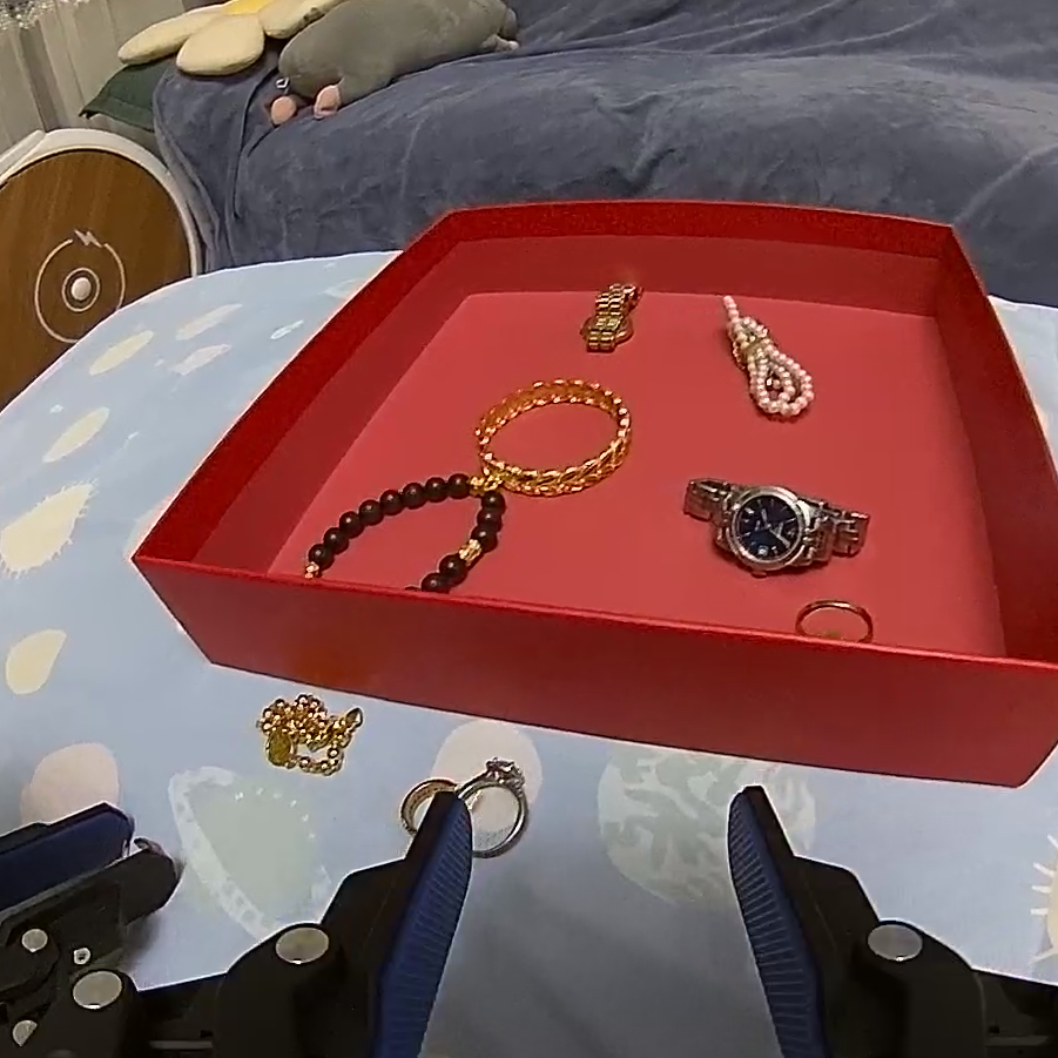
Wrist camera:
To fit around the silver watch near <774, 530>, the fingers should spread 2.5 cm.
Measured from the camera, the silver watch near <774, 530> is 19.9 cm away.
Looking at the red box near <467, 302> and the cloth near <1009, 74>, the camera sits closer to the red box.
